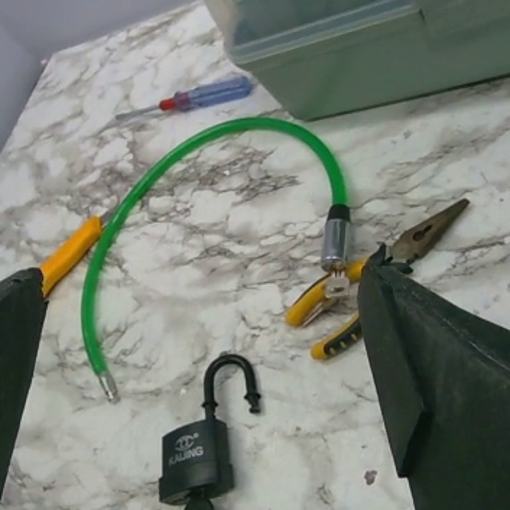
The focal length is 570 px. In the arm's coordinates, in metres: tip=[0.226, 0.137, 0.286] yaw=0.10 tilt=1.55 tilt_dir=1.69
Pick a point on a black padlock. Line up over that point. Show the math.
Black padlock: pixel (198, 473)
Spot straight below the gripper: (457, 488)
Offset right in the image ≈ -0.165 m
Offset up in the image ≈ 0.025 m
Image right, in the arm's axes = (cos(yaw), sin(yaw)) = (cos(0.10), sin(0.10)) = (0.995, 0.100)
Image up, in the arm's axes = (-sin(yaw), cos(yaw)) = (-0.100, 0.995)
Move = offset right * image right + offset up * image up = -0.165 * (0.995, 0.100) + 0.025 * (-0.100, 0.995) = (-0.167, 0.008) m
Target = tip + move = (0.226, 0.137) + (-0.167, 0.008) = (0.059, 0.145) m
Length of the move = sqrt((-0.167)^2 + 0.008^2) = 0.167 m
Lined up already (within 0.02 m)? 0.167 >= 0.02, so no
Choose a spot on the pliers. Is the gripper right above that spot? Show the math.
Pliers: pixel (416, 240)
Spot straight below the gripper: (457, 488)
Offset right in the image ≈ 0.014 m, after correcting for the viewing angle (in raw pixels, the point is left of the landing spot)
Offset up in the image ≈ 0.169 m
Image right, in the arm's axes = (cos(yaw), sin(yaw)) = (cos(0.10), sin(0.10)) = (0.995, 0.100)
Image up, in the arm's axes = (-sin(yaw), cos(yaw)) = (-0.100, 0.995)
Move = offset right * image right + offset up * image up = 0.014 * (0.995, 0.100) + 0.169 * (-0.100, 0.995) = (-0.003, 0.170) m
Target = tip + move = (0.226, 0.137) + (-0.003, 0.170) = (0.223, 0.307) m
Length of the move = sqrt((-0.003)^2 + 0.170^2) = 0.170 m
Lined up (within 0.02 m)? 0.170 >= 0.02, so no
